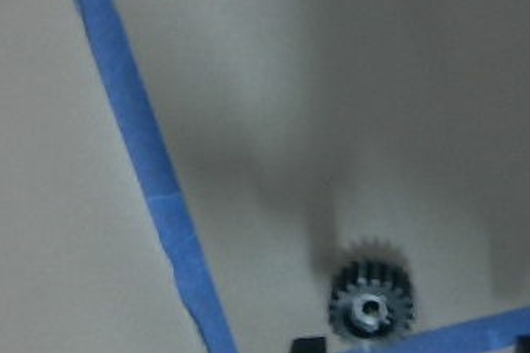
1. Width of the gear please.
The gear measures 2 cm across.
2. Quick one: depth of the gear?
The camera is separated from the gear by 19 cm.
